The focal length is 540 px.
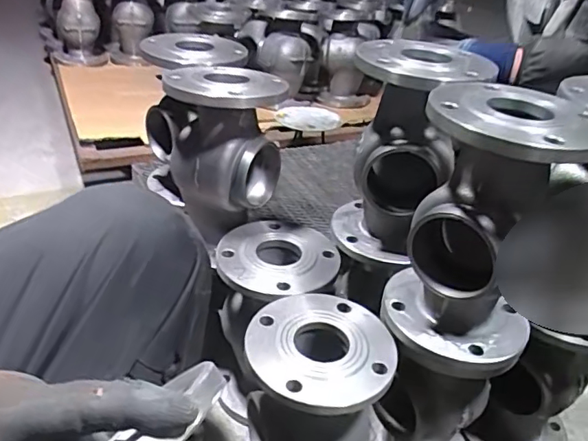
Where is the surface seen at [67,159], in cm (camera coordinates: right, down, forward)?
(-63.3, -17.2, 150.7)

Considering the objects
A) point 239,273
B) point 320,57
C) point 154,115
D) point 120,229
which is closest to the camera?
point 120,229

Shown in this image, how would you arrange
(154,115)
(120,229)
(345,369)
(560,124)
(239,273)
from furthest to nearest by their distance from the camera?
(154,115), (239,273), (345,369), (560,124), (120,229)

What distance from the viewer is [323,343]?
26.22 inches

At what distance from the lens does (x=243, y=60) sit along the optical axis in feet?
2.870

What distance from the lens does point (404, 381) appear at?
0.712m

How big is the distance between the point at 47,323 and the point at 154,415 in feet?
0.491

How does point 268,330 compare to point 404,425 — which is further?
point 404,425

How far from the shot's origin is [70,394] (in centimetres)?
25.2

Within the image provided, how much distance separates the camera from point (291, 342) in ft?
2.069

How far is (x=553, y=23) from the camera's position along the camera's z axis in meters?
1.210

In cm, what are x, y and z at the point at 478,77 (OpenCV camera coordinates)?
(21.9, -16.9, 64.0)

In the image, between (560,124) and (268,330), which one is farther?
(268,330)

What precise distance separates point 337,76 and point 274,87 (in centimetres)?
107.6

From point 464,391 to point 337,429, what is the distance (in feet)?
0.597

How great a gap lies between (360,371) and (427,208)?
0.645ft

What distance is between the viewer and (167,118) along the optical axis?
0.915 meters

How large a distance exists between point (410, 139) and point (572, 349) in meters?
0.341

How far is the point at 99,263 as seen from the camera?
14.43 inches

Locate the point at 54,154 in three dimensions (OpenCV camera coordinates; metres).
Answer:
(-0.693, -0.192, 1.561)

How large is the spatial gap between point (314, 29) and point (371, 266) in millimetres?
1198

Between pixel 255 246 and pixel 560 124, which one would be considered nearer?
pixel 560 124

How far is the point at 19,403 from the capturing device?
0.250 meters
